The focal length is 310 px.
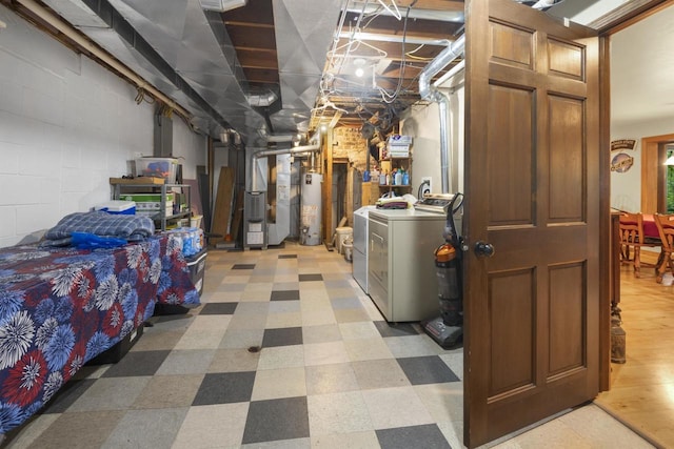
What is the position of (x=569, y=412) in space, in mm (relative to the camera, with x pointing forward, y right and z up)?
(1623, 1217, -988)

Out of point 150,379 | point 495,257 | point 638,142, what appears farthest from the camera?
point 638,142

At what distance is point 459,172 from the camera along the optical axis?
3439mm

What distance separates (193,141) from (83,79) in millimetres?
3160

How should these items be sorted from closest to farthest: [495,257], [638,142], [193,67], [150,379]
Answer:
[495,257], [150,379], [193,67], [638,142]

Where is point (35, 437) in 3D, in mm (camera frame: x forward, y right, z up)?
(1419, -1382, -979)

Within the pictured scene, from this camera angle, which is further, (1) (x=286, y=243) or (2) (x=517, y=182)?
(1) (x=286, y=243)

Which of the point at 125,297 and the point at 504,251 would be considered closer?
the point at 504,251

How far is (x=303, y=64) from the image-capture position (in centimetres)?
267

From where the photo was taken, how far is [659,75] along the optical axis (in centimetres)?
355

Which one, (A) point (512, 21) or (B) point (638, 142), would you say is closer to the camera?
(A) point (512, 21)

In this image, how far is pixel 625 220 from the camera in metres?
4.70

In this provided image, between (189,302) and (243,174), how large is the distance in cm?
500

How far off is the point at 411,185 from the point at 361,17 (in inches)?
110

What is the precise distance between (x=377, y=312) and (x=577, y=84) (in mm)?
2255

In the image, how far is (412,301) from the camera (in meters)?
2.71

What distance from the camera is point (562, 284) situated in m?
1.58

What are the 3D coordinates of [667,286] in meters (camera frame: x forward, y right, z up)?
(3.85, 4.11, -0.77)

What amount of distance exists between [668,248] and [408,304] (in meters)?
3.99

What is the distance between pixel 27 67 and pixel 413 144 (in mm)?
4121

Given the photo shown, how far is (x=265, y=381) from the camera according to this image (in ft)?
6.18

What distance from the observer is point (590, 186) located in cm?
163

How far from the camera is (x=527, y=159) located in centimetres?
148
